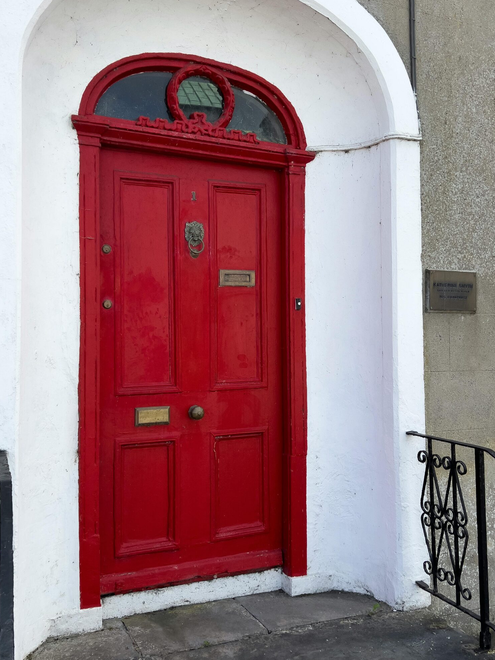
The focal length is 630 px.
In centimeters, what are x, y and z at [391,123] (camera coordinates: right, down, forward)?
(85, -121, 368)

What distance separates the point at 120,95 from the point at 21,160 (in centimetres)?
84

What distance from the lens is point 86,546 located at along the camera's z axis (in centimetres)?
321

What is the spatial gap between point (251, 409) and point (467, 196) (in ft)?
6.24

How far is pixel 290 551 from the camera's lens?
3.75m

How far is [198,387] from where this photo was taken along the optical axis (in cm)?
361

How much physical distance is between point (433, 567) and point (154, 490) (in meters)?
1.60

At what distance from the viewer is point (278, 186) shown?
3.88 metres

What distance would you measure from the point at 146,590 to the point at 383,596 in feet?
4.42

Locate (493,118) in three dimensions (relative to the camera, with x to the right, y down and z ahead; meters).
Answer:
(1.59, -1.37, 4.08)

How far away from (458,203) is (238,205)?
138 centimetres

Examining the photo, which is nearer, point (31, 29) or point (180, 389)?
point (31, 29)

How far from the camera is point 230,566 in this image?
3.66m

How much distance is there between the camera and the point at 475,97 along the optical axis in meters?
4.02

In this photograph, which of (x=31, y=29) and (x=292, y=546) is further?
(x=292, y=546)

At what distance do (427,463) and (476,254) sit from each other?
1.37 m

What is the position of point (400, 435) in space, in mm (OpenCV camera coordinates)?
(865, 594, 3591)

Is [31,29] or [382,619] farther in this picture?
[382,619]

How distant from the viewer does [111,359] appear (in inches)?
134

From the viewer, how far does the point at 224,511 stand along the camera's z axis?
370 cm

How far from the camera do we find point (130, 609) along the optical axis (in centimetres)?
339
